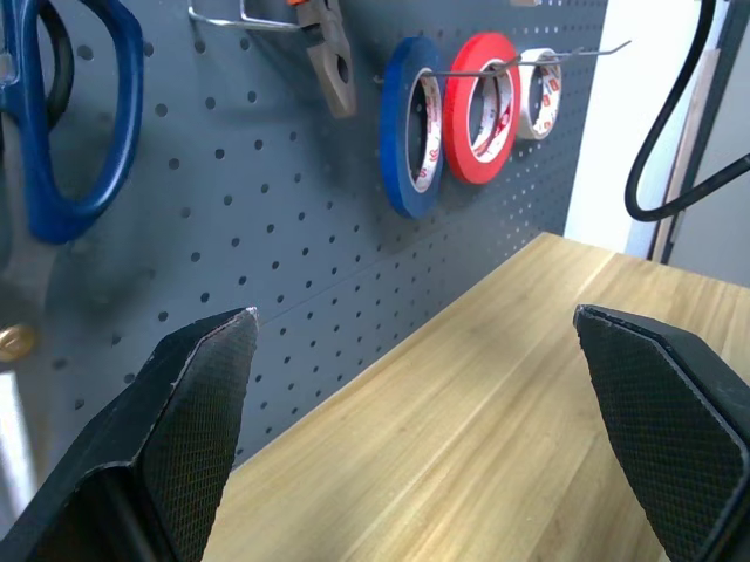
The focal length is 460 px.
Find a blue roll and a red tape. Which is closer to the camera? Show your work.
Blue roll: at (413, 196), depth: about 33.5 cm
Red tape: at (475, 164), depth: about 40.2 cm
Compare the depths: 33.5 < 40.2
Answer: blue roll
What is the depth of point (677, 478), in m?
0.07
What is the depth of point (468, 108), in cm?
35.9
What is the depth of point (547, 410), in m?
0.35
